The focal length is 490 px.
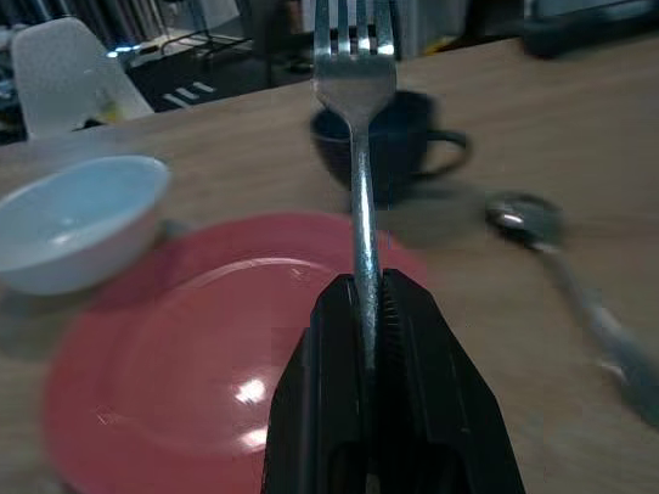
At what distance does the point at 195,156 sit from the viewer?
50.1 cm

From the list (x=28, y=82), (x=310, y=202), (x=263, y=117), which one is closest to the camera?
(x=310, y=202)

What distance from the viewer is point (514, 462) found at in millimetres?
64

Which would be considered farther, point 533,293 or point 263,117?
point 263,117

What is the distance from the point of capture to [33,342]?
0.281 metres

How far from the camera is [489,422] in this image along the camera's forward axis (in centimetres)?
6.7

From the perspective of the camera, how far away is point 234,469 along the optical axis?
18.5 cm

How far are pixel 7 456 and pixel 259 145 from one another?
0.350 m

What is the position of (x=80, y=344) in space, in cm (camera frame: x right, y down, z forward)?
(-13.0, 5.1, 25.4)

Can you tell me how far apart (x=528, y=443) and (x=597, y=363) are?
0.050 m

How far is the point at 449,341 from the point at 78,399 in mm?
203

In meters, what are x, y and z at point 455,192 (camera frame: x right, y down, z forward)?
(0.087, -0.038, 0.342)

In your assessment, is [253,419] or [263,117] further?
[263,117]

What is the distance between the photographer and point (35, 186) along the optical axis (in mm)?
380

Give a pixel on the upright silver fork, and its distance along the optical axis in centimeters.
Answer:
(356, 72), 13.7 centimeters

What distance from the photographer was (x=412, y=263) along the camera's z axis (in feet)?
0.871

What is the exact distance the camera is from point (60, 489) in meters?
0.198

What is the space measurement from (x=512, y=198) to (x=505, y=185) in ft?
0.073
